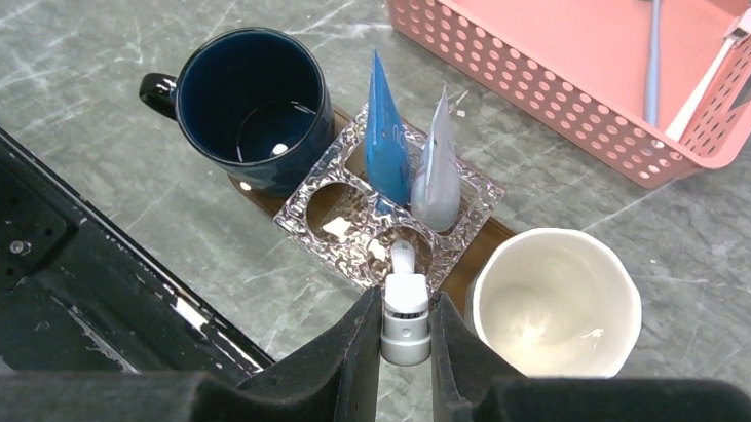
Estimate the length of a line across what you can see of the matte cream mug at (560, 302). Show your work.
True size ~ 8.5 cm
Opposite edges: (469, 301), (640, 303)
Apparent size = sqrt((640 - 469)**2 + (303 - 301)**2) = 171 px
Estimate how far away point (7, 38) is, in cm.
39.1
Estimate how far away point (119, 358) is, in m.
0.339
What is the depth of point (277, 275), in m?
0.358
